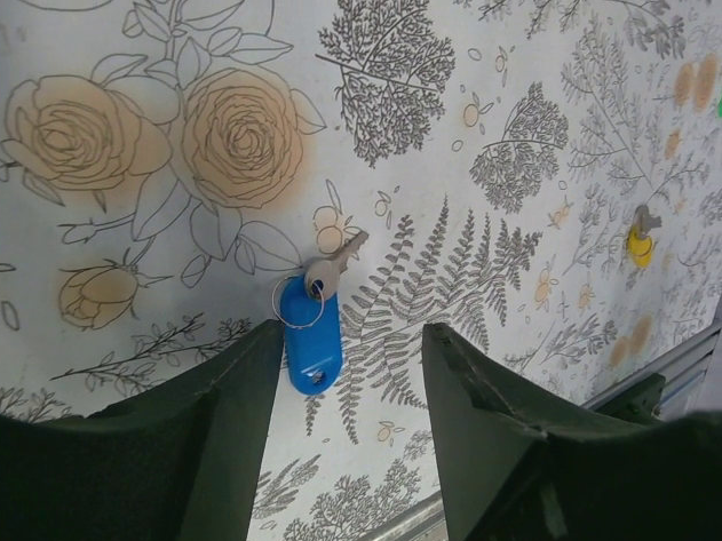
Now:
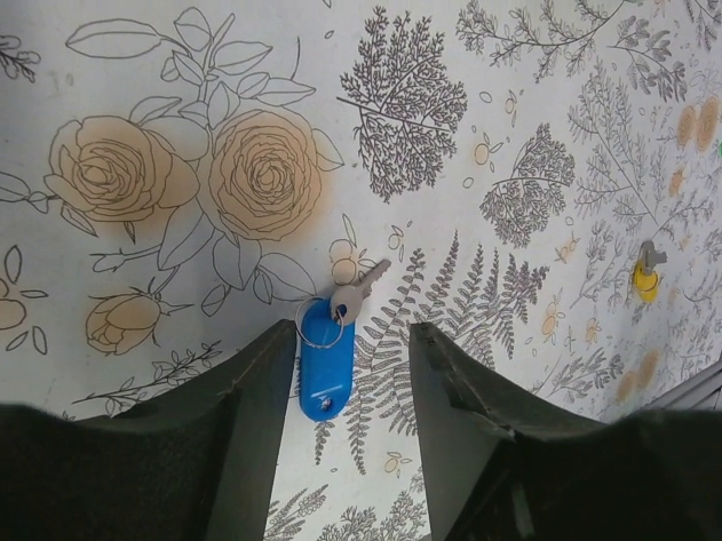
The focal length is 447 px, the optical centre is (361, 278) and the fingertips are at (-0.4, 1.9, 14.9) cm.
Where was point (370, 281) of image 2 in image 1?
[357, 250]
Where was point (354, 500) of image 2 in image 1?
[347, 469]
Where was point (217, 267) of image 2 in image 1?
[196, 236]
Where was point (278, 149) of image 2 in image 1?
[255, 111]
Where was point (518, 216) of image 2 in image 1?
[510, 181]
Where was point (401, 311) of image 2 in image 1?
[390, 280]
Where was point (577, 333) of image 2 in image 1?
[570, 299]
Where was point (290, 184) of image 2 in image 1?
[269, 149]
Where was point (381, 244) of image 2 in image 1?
[368, 210]
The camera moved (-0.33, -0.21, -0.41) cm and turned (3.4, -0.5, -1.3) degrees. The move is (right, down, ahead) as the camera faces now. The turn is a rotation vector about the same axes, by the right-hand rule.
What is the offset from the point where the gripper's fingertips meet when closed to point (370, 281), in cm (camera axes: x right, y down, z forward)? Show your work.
Same point in image 1: (357, 250)
Lens distortion: small
With the camera's turn undone = (357, 250) rotated by (-3.4, 0.5, 1.3) degrees = (361, 277)
Parallax in x = 361 − 370 = -9 px, too small to triangulate
Depth ≈ 16.8 cm
Right of the camera = (x − centre x) × depth / focal length = (370 − 361) × 16.8 / 447 = 0.3 cm
Down from the camera = (y − centre y) × depth / focal length = (281 − 278) × 16.8 / 447 = 0.1 cm
From the fingertips = (right, down, depth) − fingertips = (0.3, 0.1, 16.8) − (-0.4, 1.9, 14.9) = (0.7, -1.8, 1.9) cm
Between the fingers? no
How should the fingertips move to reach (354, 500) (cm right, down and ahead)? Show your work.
Same point in image 1: (347, 469)
Lens distortion: small
With the camera's turn undone = (347, 469) rotated by (-3.4, 0.5, 1.3) degrees = (346, 501)
Parallax in x = 346 − 354 = -8 px, too small to triangulate
Depth ≈ 19.3 cm
Right of the camera = (x − centre x) × depth / focal length = (354 − 361) × 19.3 / 447 = -0.3 cm
Down from the camera = (y − centre y) × depth / focal length = (500 − 278) × 19.3 / 447 = 9.6 cm
From the fingertips = (right, down, depth) − fingertips = (-0.3, 9.6, 19.3) − (-0.4, 1.9, 14.9) = (0.1, 7.7, 4.4) cm
Between the fingers? no
